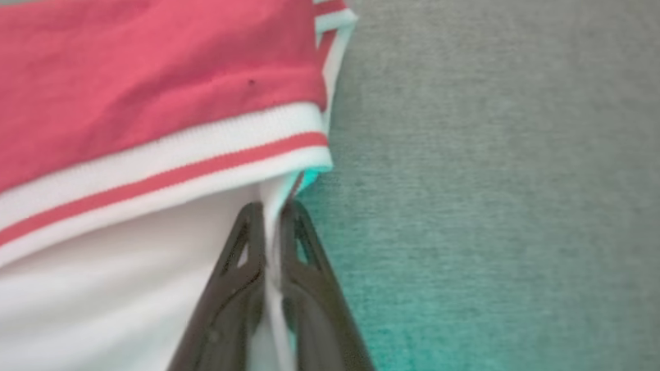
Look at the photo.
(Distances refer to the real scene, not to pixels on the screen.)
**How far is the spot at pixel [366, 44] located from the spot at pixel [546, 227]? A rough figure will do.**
Close to 78 millimetres.

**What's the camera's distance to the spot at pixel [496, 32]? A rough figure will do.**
Roughly 152 millimetres from the viewpoint.

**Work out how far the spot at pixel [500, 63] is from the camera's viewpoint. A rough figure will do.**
Estimated at 147 millimetres.

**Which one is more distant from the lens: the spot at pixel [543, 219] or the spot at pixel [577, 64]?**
The spot at pixel [577, 64].

